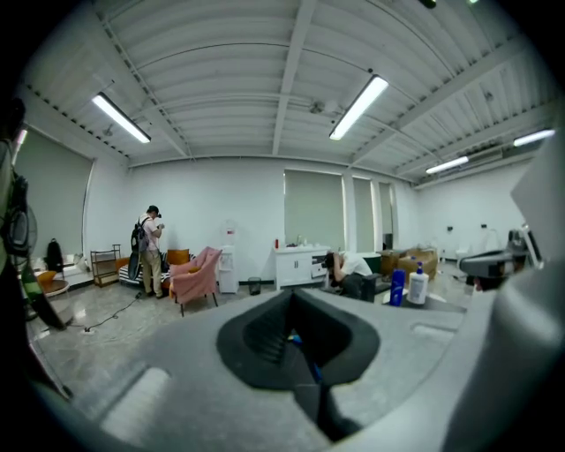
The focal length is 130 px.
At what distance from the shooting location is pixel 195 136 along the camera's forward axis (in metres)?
1.89

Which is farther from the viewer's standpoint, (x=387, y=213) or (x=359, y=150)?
(x=387, y=213)

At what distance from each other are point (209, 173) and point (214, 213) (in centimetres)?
86.1

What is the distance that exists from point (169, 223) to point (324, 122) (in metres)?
3.48

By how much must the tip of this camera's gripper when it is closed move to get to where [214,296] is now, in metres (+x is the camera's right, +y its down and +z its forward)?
(-1.033, 0.939, 1.447)

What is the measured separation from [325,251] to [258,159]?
234.2 centimetres

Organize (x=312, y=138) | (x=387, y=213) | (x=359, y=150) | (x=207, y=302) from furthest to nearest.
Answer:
(x=387, y=213) → (x=359, y=150) → (x=312, y=138) → (x=207, y=302)

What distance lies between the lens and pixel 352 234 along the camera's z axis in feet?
9.86

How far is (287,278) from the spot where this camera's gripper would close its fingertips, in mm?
2236

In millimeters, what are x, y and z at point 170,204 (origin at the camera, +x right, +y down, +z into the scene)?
(-2458, -408, 2231)

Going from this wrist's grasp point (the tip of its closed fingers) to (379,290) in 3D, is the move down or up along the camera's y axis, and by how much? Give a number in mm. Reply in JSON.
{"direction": "down", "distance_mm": 217}

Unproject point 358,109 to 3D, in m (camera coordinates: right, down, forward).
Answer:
(0.838, -1.382, 1.193)

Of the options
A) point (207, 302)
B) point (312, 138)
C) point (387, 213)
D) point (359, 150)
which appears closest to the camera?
point (207, 302)

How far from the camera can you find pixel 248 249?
2.52 m

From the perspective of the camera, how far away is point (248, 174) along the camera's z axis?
2.62 meters

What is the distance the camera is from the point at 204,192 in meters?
2.41

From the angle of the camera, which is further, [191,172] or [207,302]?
[191,172]

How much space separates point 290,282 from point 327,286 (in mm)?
721

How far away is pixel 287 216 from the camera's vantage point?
2.82 metres

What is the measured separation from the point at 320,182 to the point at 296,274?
7.039 ft

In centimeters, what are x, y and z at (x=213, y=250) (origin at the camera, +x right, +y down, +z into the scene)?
(-115.7, 40.3, 185.9)

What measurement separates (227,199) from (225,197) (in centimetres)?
6.7

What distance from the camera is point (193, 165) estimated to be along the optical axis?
2378 millimetres

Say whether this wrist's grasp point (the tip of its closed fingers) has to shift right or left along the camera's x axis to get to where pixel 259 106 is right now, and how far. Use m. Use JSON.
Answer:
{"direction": "left", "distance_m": 0.425}

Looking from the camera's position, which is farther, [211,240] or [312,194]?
[312,194]

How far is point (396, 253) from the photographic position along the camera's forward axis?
7.940ft

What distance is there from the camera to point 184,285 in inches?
49.17
